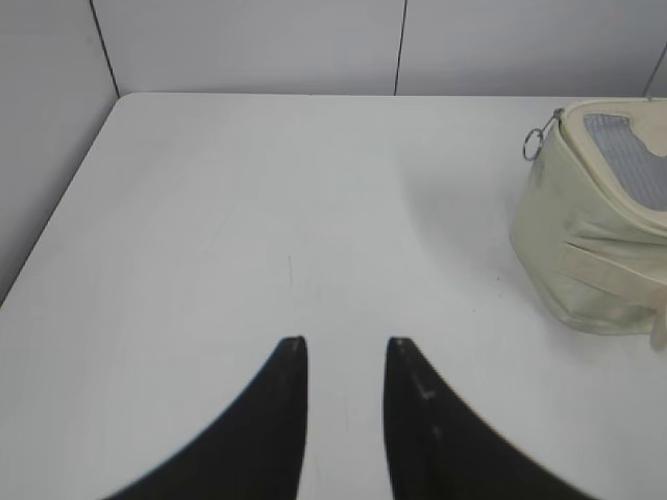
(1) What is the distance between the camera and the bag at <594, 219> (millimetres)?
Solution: 369 millimetres
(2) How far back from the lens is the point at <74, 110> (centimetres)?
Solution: 61.4 centimetres
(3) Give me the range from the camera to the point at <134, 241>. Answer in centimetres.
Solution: 50.6 centimetres
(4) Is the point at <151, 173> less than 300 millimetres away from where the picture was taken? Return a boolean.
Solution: false
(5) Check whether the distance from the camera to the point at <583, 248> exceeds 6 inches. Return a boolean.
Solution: true
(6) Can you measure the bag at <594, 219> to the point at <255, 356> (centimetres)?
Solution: 27.5 centimetres
